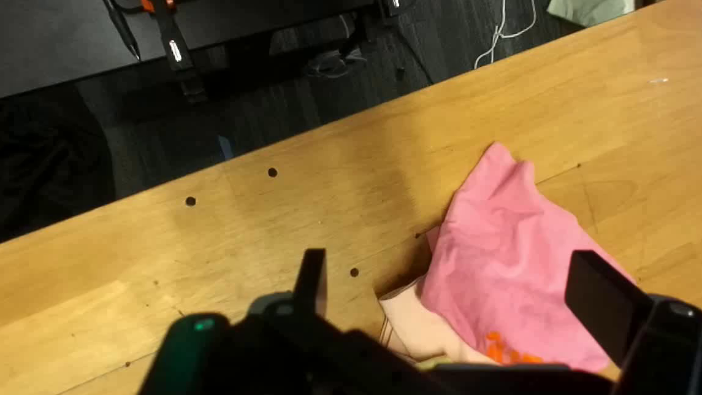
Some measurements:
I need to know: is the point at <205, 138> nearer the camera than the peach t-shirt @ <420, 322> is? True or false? False.
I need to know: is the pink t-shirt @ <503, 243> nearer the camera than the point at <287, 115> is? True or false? True.
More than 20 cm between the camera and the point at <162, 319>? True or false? True.
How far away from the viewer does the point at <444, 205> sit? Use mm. 479
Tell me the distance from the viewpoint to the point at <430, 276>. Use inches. 17.9
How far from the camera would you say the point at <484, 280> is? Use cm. 45.8
